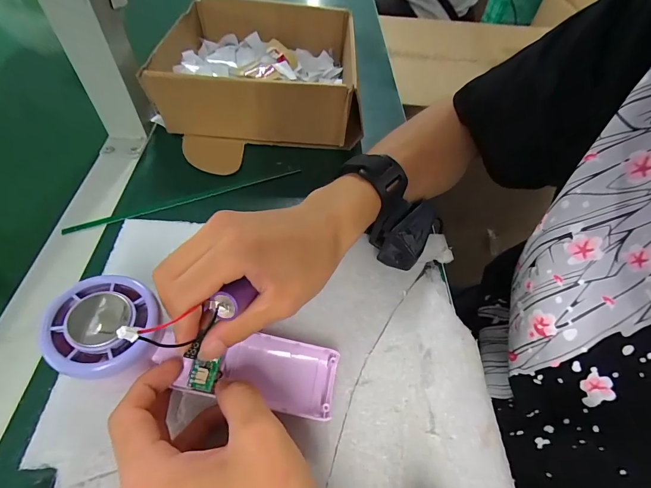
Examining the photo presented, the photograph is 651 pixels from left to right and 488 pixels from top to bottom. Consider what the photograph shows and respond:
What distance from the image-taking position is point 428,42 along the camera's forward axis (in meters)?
0.744

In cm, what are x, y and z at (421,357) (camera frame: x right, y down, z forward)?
(6.8, 8.1, 23.5)

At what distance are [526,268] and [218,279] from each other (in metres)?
0.213

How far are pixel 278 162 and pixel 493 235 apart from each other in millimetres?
733

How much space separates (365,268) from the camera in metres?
0.279

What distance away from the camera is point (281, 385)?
0.217 meters

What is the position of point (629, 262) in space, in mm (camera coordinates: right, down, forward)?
(179, 11, 194)

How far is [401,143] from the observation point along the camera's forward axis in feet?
0.952

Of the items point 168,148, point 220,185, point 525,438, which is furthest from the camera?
point 168,148

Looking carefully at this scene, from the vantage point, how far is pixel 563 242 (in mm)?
213

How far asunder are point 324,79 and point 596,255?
0.364m

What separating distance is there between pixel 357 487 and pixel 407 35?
83.2 centimetres

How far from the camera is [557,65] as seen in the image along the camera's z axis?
23.4 centimetres

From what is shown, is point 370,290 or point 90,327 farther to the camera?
point 370,290

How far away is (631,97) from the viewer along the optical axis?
182 millimetres

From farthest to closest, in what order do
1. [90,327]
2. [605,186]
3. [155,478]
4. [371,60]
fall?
[371,60] → [605,186] → [90,327] → [155,478]

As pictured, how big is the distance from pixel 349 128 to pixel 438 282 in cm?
19.1

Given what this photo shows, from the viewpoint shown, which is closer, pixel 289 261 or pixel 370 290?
pixel 289 261

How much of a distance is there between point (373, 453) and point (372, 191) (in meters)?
0.172

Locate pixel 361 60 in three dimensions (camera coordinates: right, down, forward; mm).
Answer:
(57, -289, 520)

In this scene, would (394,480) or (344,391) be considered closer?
(394,480)

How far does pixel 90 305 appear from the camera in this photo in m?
0.181

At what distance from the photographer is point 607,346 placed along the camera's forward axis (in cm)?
20.2
